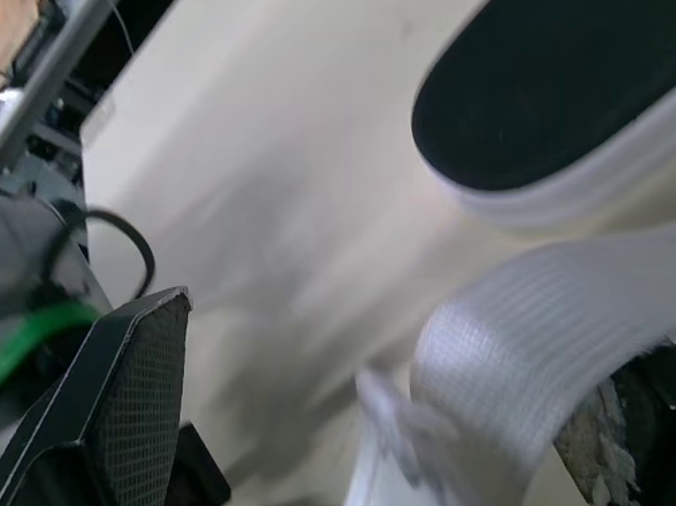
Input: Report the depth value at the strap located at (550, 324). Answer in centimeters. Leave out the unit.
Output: 7.3
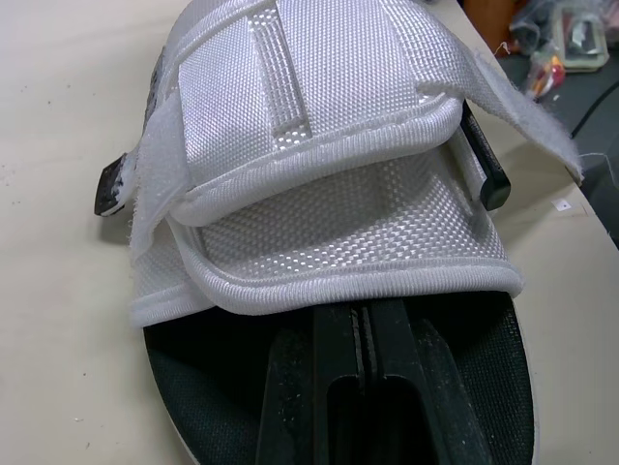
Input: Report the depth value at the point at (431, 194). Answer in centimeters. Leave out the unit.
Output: 8.3
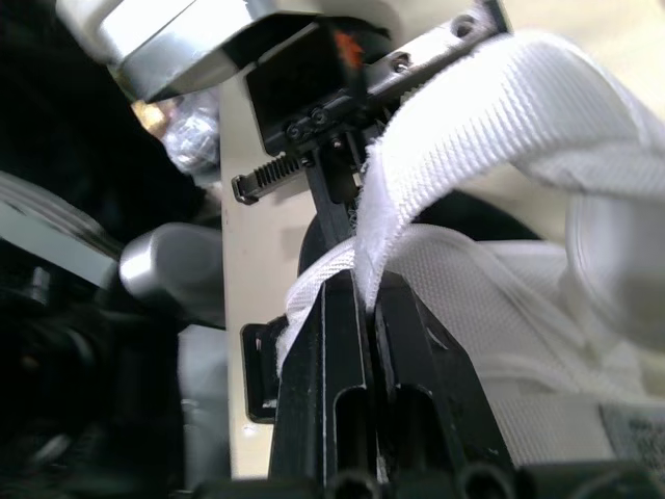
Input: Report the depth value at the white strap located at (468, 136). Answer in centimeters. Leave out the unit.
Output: 6.2
